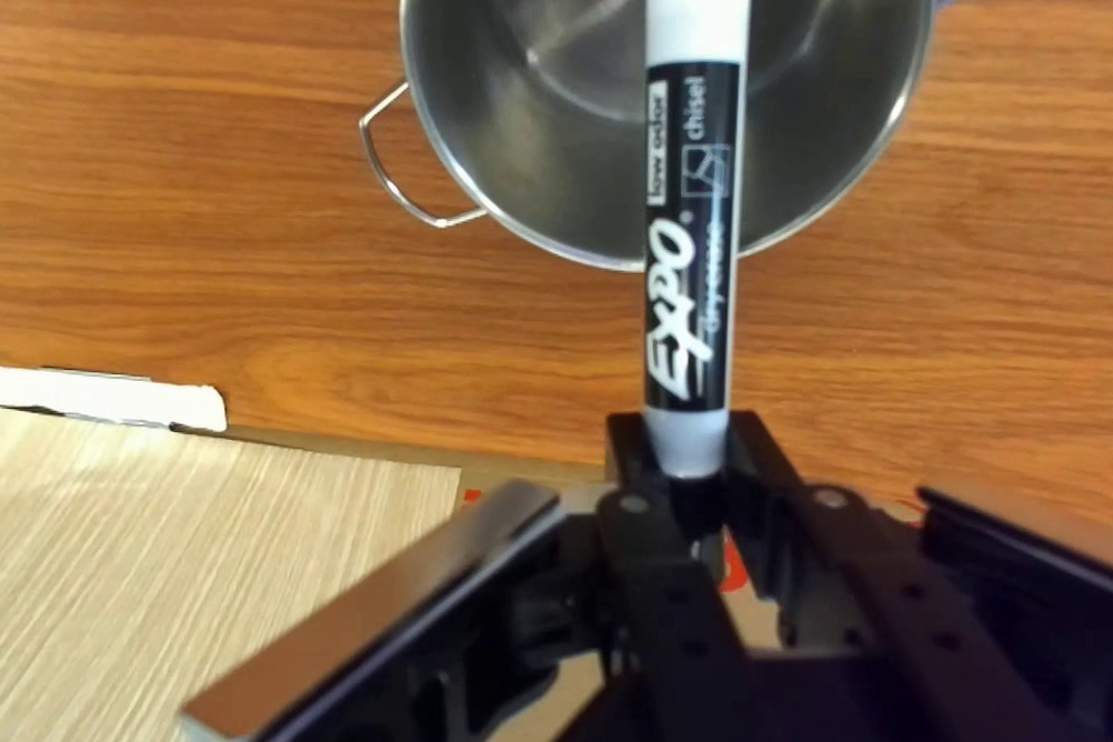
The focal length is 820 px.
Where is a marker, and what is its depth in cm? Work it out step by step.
Position in the image: (708, 153)
Endpoints: (646, 224), (738, 225)
Span in the image = sqrt((738 - 646)^2 + (225 - 224)^2) = 92 px
True span: about 1.6 cm
Distance from the camera = focal length * true span / span in the image = 820 * 1.6 / 92 = 14.3 cm
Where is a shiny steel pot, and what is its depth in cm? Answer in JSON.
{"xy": [524, 40], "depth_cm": 21.5}
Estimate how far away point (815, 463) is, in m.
0.314
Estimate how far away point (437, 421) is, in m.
0.327
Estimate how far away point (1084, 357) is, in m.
0.264
